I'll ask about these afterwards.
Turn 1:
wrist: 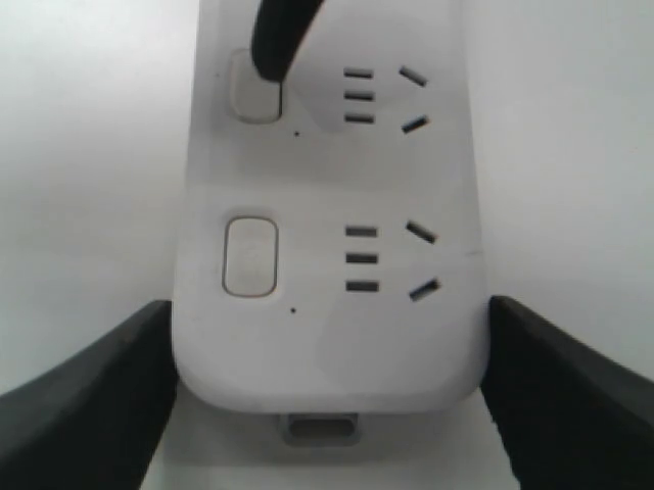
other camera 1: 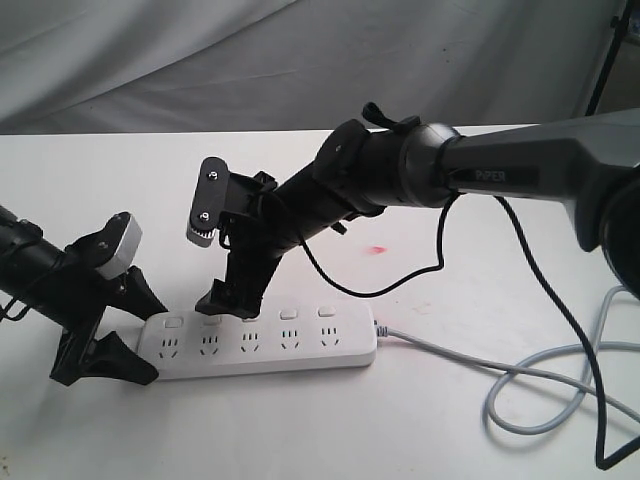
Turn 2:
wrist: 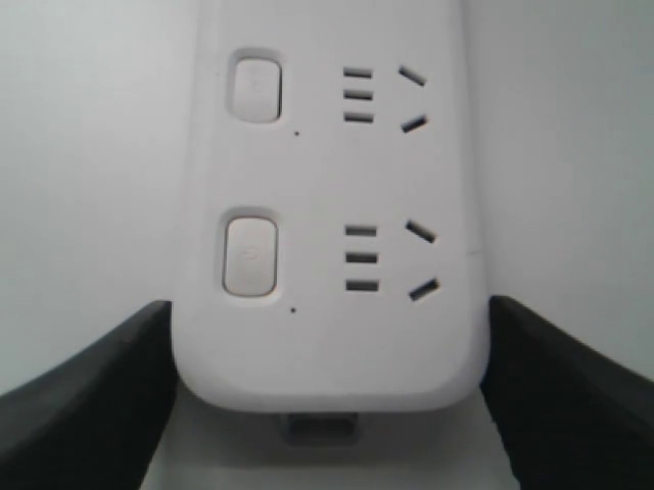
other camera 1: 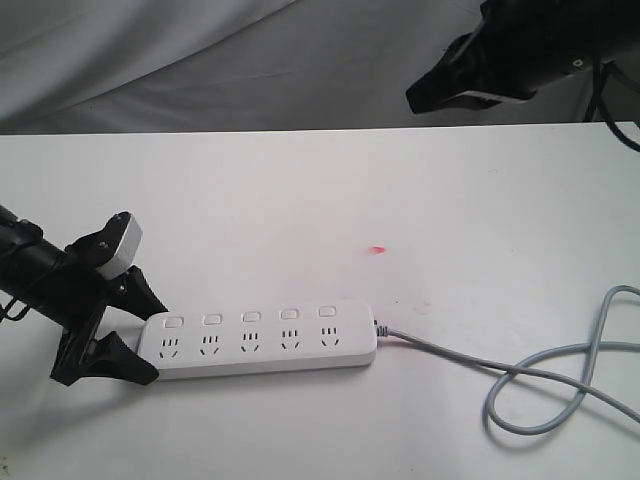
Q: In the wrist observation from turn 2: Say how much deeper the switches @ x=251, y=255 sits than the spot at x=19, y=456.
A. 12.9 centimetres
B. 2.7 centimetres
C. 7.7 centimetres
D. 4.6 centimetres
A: D
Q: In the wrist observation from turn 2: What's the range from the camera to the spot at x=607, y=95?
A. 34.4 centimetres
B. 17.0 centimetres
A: B
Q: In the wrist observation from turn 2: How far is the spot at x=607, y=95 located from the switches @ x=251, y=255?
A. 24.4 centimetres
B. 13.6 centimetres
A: B
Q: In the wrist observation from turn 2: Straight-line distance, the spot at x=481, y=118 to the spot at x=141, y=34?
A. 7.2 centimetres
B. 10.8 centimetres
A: B
